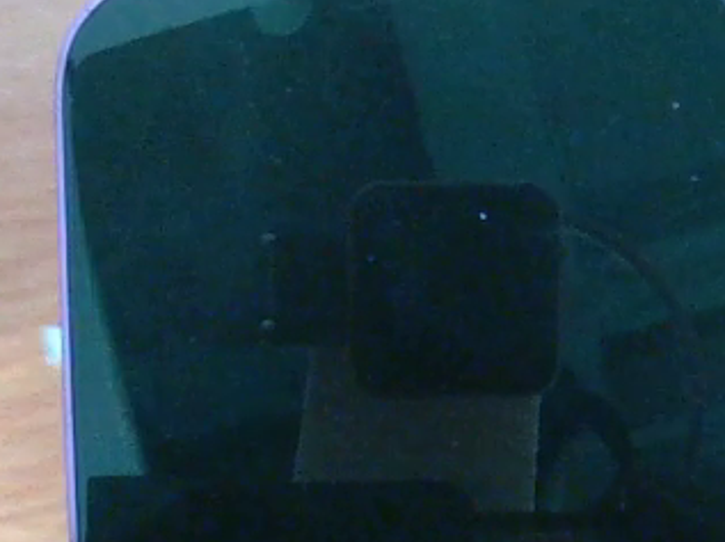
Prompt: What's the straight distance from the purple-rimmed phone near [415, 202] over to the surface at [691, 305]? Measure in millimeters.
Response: 29

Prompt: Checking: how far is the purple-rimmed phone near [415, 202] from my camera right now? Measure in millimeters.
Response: 86

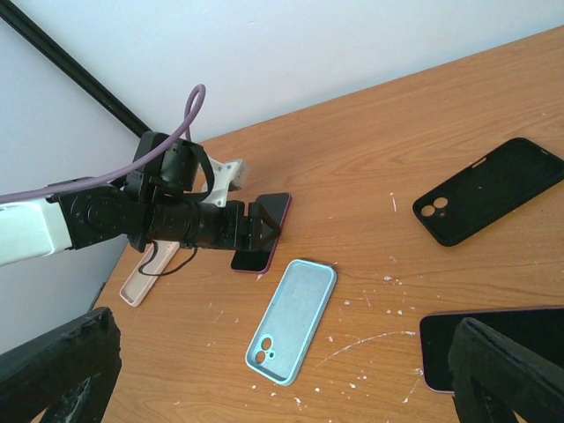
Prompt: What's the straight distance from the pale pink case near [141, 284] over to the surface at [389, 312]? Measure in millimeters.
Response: 482

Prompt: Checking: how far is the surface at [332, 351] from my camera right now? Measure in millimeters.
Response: 389

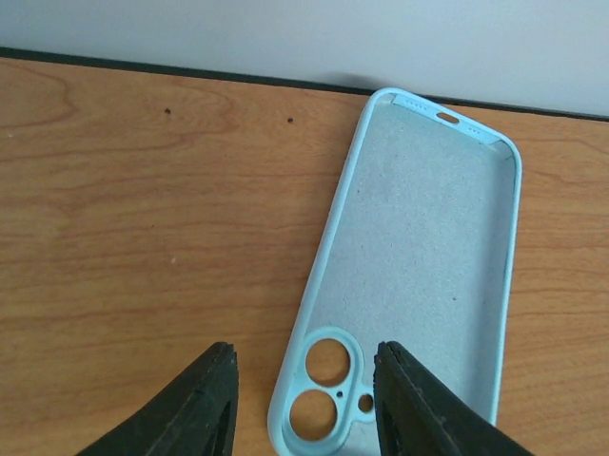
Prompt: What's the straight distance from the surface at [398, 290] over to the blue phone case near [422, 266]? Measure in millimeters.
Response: 15

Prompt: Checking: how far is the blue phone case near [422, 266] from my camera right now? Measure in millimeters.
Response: 147

